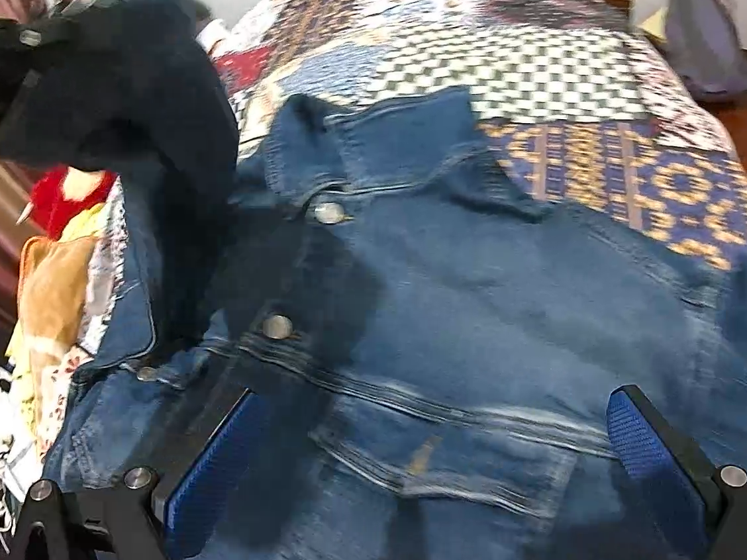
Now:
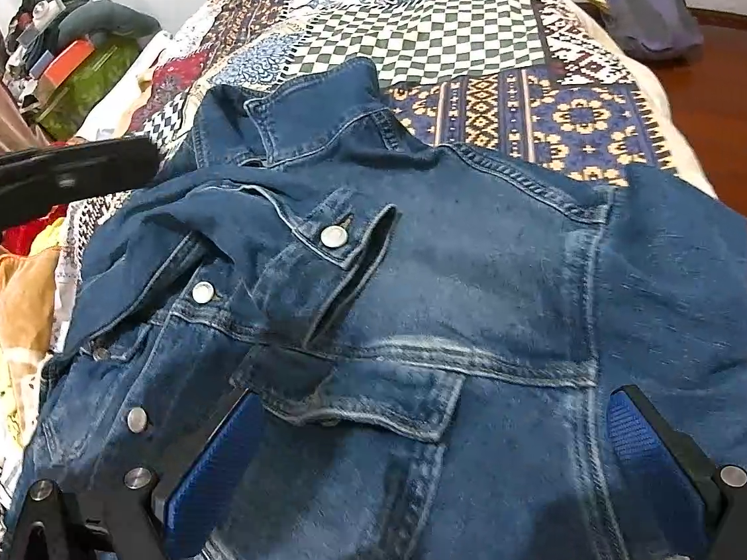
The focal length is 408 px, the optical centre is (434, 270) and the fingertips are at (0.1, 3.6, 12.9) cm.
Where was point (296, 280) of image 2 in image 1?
[389, 329]
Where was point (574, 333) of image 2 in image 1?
[685, 420]
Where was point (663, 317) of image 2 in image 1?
out of view
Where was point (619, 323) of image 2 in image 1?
[726, 414]
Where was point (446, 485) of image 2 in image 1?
out of view
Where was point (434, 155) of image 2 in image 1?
[542, 211]
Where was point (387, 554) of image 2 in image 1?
out of view
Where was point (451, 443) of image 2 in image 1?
[559, 520]
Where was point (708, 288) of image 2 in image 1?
out of view
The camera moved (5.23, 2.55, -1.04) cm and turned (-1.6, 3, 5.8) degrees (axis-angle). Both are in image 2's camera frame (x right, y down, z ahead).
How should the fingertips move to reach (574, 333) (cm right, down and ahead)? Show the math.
In image 1: (685, 420)
Lens distortion: too large to triangulate
Depth ≈ 17.6 cm
Right of the camera ≈ 6.4 cm
Down from the camera ≈ 2.9 cm
From the fingertips = (right, down, depth) − fingertips = (6.4, 2.9, 17.6) − (0.1, 3.6, 12.9) = (6.3, -0.7, 4.7) cm
Between the fingers? no
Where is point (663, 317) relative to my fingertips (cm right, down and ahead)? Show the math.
In image 1: out of view, so can't triangulate
Depth ≈ 15.4 cm
Right of the camera ≈ 9.8 cm
Down from the camera ≈ 2.0 cm
From the fingertips = (right, down, depth) − fingertips = (9.8, 2.0, 15.4) − (0.1, 3.6, 12.9) = (9.7, -1.6, 2.5) cm
Between the fingers? no
